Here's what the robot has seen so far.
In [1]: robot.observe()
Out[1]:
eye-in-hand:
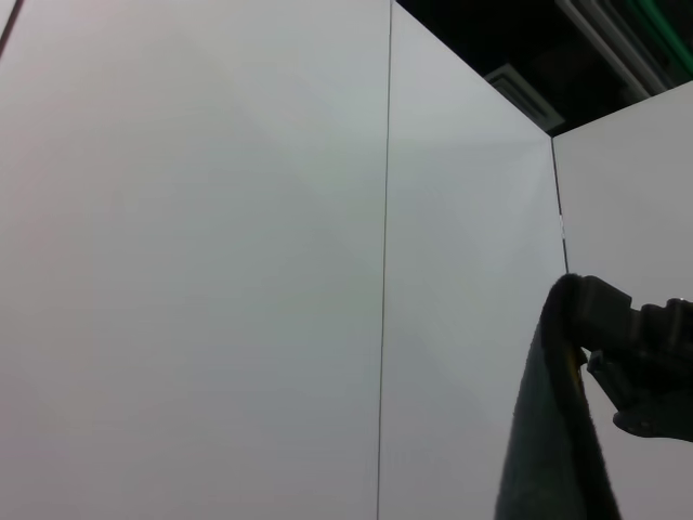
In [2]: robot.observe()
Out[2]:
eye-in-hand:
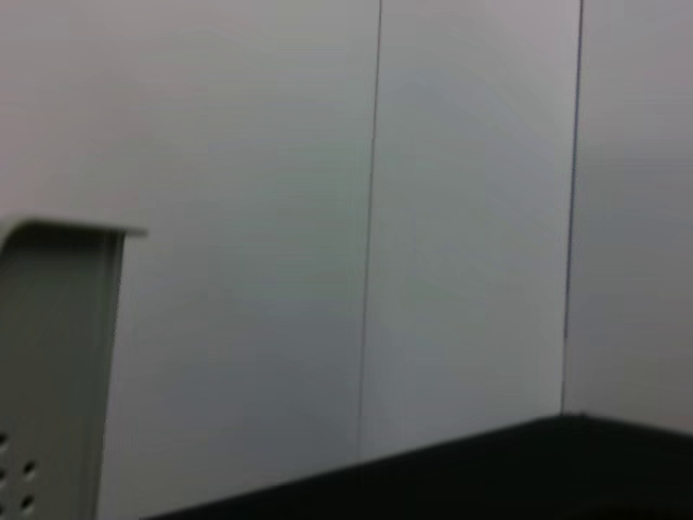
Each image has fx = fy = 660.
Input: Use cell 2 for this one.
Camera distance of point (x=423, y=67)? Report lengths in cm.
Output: 66.5 cm.
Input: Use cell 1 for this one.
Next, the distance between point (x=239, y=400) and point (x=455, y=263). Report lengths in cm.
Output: 36.1 cm.
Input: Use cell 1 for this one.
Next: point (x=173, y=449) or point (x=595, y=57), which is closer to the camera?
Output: Point (x=173, y=449).
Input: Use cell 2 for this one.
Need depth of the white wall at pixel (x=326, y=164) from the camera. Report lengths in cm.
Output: 56.9 cm.
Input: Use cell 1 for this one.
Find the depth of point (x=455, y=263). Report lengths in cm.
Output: 76.0 cm.
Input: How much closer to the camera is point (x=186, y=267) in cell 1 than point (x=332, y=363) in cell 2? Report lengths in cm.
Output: 9.0 cm.
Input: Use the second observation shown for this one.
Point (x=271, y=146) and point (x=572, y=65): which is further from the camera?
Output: Point (x=572, y=65).
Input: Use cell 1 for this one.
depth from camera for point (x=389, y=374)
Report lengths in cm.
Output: 61.1 cm.
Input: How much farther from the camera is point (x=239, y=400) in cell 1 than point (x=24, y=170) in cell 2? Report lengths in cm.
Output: 8.2 cm.
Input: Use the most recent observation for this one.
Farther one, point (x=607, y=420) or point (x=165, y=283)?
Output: Point (x=607, y=420).
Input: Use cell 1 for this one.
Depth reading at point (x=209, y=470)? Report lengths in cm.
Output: 44.5 cm.
